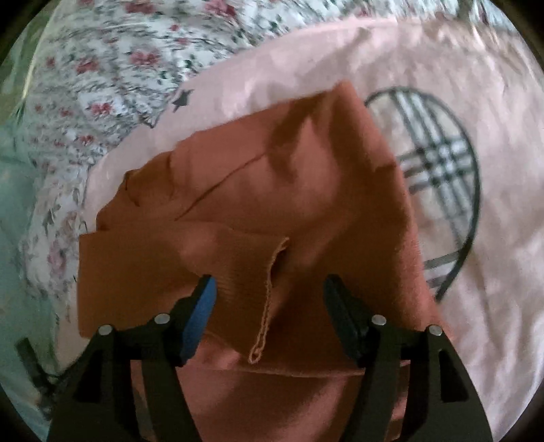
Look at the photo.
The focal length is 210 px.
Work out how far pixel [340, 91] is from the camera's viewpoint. 139 millimetres
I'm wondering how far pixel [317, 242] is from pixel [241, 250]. 50 millimetres
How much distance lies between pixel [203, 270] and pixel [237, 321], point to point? 41 millimetres
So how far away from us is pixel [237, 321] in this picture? 108 millimetres
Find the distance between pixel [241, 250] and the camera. 126 millimetres
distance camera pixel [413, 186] 123 millimetres
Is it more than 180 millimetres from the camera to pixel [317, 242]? no
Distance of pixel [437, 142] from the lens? 113 millimetres
